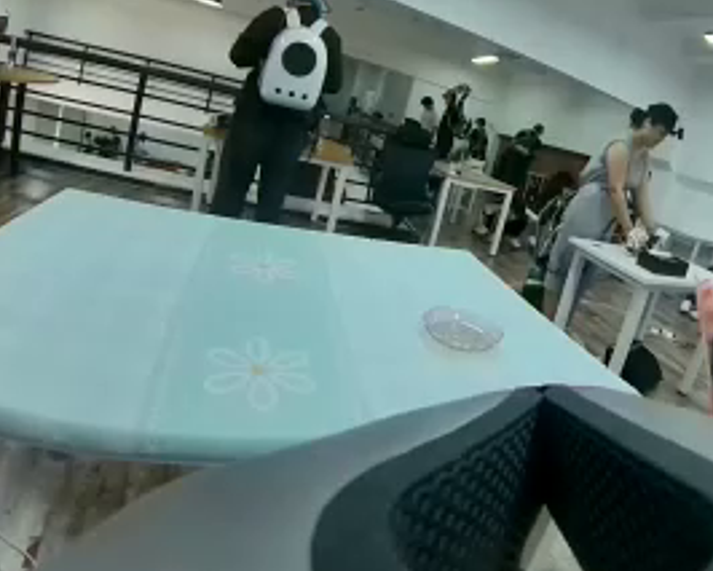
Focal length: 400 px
Looking at this photo, is the spot at pixel x=588, y=100 or the spot at pixel x=164, y=333 farther from where the picture was taken?
1. the spot at pixel x=588, y=100 2. the spot at pixel x=164, y=333
-> 1
Which is at a greater distance from the camera, the spot at pixel x=314, y=140 or the spot at pixel x=304, y=272?
1. the spot at pixel x=314, y=140 2. the spot at pixel x=304, y=272
-> 1
Estimate how far from the lens the spot at pixel x=451, y=301 is.
1. 225 centimeters 2. 347 centimeters 3. 146 centimeters 4. 94 centimeters
-> 4
Distance from camera: which is greater, the spot at pixel x=620, y=301 or the spot at pixel x=314, y=344?
1. the spot at pixel x=620, y=301 2. the spot at pixel x=314, y=344
-> 1
Measure the spot at pixel x=304, y=272 to the spot at pixel x=314, y=344, straight line.
1. 53 centimeters 2. 100 centimeters 3. 15 centimeters 4. 28 centimeters
-> 4
